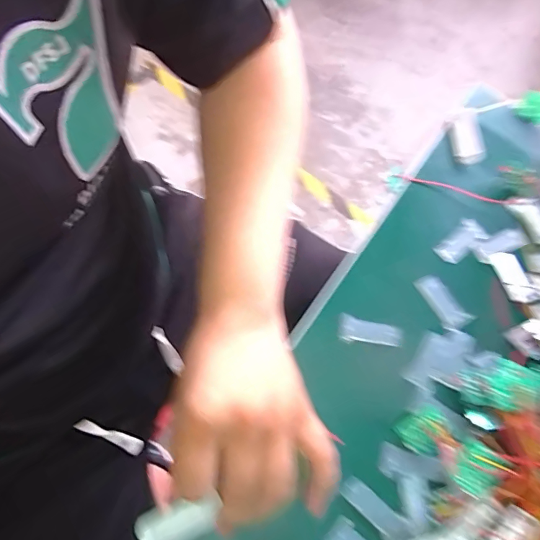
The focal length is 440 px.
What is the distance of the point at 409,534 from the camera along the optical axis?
0.32 meters

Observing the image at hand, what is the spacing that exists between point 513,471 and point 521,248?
0.661 feet

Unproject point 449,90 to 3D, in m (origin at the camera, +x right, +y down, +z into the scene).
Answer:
(0.567, -0.565, 1.397)

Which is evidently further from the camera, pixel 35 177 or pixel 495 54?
pixel 495 54

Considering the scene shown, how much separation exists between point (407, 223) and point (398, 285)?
0.06 meters

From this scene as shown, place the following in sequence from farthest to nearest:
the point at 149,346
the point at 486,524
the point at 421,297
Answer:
the point at 149,346 > the point at 421,297 > the point at 486,524

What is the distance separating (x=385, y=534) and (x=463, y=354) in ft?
0.50

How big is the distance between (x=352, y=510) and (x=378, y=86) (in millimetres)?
1405

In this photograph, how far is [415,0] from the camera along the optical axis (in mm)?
1618

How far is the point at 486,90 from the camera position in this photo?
1.561ft

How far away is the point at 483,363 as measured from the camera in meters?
0.36

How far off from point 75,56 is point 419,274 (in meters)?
0.31

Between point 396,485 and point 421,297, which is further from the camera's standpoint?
point 421,297

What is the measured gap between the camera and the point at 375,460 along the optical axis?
1.110ft

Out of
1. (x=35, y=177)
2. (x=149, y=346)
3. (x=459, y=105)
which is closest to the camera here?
(x=35, y=177)

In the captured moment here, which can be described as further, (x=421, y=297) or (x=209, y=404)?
(x=421, y=297)

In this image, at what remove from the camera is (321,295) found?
0.38 metres

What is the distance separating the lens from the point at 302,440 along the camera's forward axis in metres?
0.29

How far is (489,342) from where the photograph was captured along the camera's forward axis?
0.37m

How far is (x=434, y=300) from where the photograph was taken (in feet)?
1.27

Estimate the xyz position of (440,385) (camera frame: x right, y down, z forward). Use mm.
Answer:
(139, 94, 359)

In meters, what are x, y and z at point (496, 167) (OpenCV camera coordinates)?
(0.221, -0.100, 0.432)

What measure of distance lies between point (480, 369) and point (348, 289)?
12.5 centimetres
